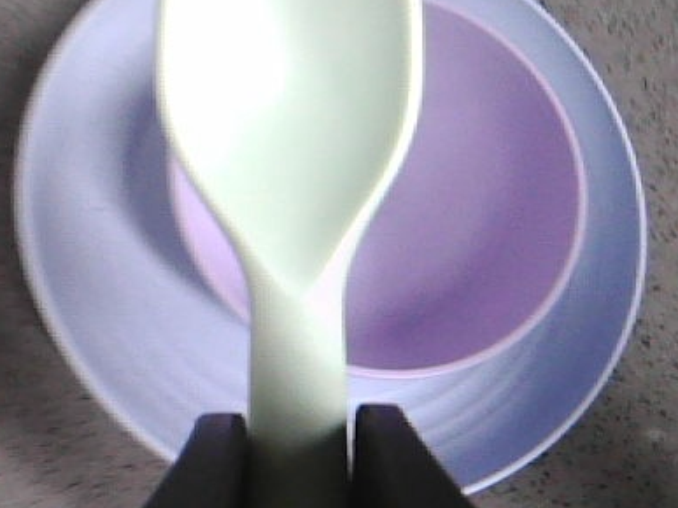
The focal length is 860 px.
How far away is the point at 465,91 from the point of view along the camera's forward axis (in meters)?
0.316

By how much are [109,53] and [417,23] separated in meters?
0.200

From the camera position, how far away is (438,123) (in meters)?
0.328

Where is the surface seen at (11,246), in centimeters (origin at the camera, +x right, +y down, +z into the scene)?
(-11.6, -0.3, 30.0)

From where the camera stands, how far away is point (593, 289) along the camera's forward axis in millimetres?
328

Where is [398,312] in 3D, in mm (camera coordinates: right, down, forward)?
(22, 21, 314)

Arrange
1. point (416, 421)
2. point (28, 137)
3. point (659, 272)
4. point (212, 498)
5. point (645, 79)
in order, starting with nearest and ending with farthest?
point (212, 498) < point (28, 137) < point (416, 421) < point (659, 272) < point (645, 79)

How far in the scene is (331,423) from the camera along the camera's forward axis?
0.111m

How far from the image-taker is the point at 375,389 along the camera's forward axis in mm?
310

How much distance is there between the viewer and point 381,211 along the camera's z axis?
33.8cm

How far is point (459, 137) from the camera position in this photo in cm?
32.6

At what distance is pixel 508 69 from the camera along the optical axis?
0.304m

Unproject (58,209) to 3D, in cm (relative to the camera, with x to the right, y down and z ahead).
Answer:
(-9.4, -1.5, 28.4)

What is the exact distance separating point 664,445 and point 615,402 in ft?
0.080

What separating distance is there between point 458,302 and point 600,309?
59mm

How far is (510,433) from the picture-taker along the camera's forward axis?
30.1 centimetres

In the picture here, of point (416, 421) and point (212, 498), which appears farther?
point (416, 421)

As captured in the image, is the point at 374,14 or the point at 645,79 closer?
the point at 374,14

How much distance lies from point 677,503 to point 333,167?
27.1 cm

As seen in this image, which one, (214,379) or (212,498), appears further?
(214,379)

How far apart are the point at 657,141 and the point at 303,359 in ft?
1.013

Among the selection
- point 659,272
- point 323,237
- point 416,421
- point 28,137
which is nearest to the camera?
point 323,237
